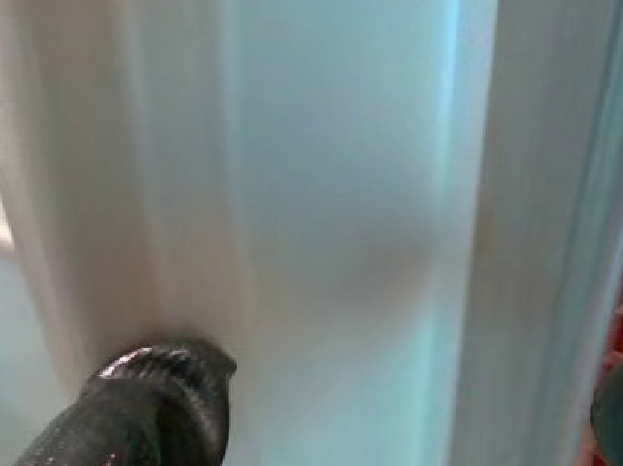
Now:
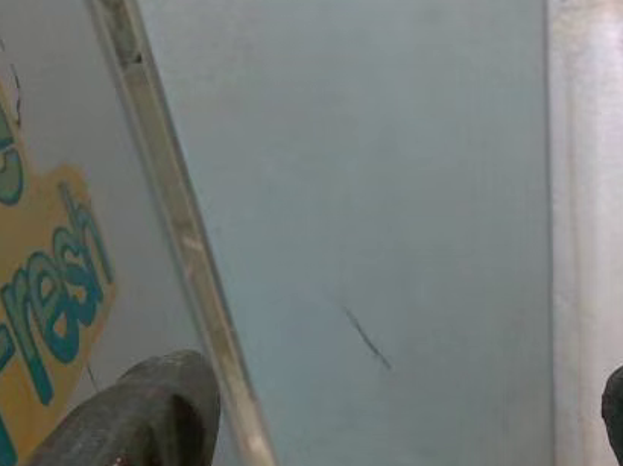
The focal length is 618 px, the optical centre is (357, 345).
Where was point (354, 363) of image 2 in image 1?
hidden
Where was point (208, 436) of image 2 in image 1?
on the gripper
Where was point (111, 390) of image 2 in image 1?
on the gripper
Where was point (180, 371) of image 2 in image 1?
on the gripper
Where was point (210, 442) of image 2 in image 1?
on the gripper
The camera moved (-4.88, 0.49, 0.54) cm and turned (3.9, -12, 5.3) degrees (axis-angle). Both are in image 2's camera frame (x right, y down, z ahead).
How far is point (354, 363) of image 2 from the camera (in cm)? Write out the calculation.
In image 1: hidden, so can't triangulate
Depth by eye ≈ 57.3 cm
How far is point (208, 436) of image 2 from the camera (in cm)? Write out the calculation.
In image 1: it moves with the camera, so can't triangulate
Depth by eye ≈ 9.8 cm
